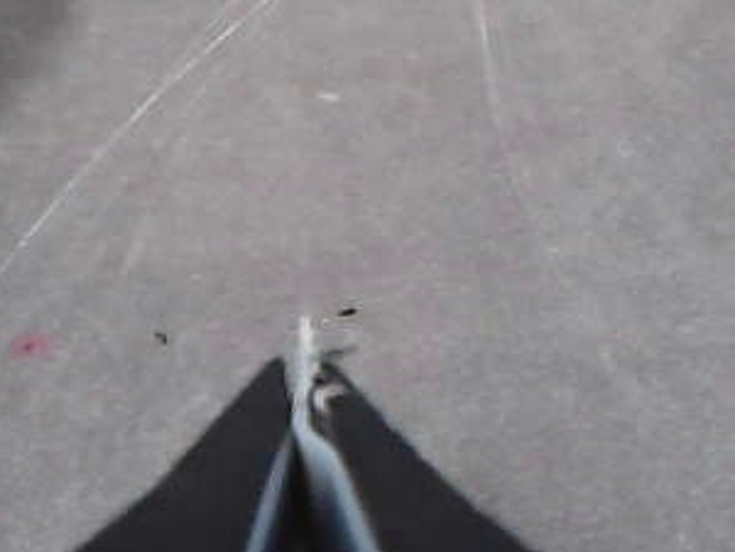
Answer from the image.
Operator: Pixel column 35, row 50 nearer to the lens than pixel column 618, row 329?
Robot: No
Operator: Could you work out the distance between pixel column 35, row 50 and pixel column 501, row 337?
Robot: 9.6 in
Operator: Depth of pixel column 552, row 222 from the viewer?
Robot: 13.5 in
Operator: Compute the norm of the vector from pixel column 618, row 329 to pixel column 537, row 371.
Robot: 1.1 in
